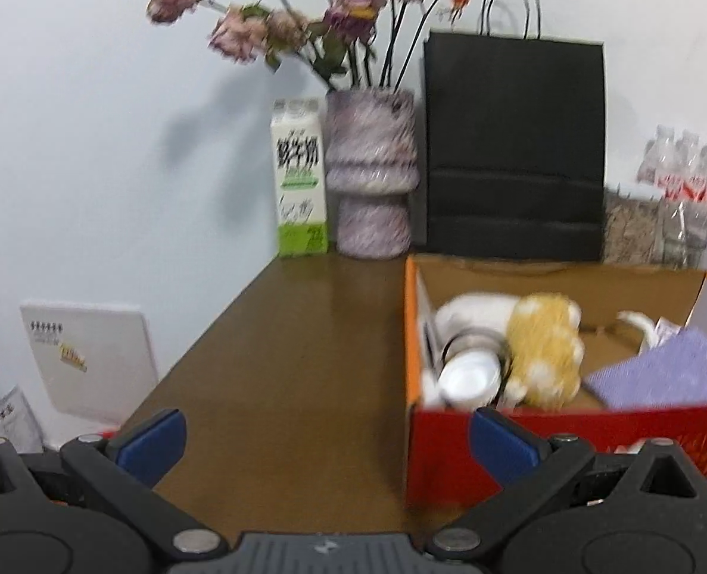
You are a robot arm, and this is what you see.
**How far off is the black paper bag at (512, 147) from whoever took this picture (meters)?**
0.561 meters

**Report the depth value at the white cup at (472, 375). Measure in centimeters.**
28.3 centimeters

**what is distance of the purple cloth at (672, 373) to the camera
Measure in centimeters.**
28.9 centimeters

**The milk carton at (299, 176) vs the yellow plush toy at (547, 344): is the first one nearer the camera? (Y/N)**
N

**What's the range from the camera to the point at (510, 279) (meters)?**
0.395 meters

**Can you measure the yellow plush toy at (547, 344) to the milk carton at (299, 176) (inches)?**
17.8 inches

